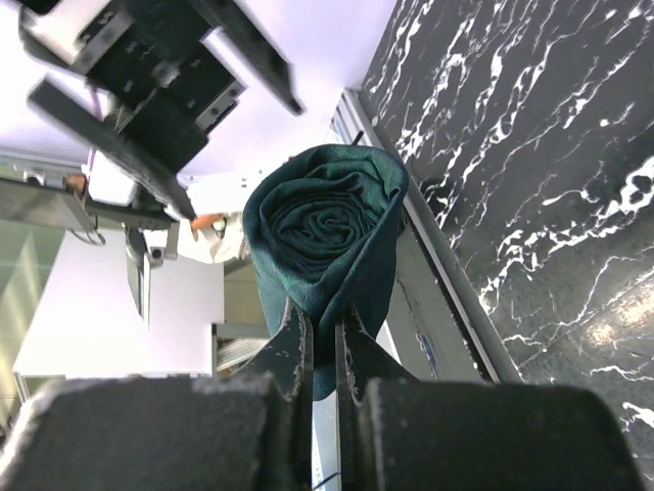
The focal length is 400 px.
Of the spot at (617,220) and the spot at (524,209), is the latter farther from the camera? (yes/no) yes
What's the distance from my viewpoint to the spot at (582,39)? 13.5 inches
distance from camera to the spot at (243,122)? 33.3 inches
How far does the spot at (617,220) sit from the spot at (524,209)? 3.5 inches
Quick one: the spot at (401,238) nearer the lens than the spot at (279,83)? (yes/no) no
Between the spot at (441,232) and the spot at (582,39), what's the distance? 9.3 inches
Depth estimate for the spot at (441,232), please. 19.5 inches
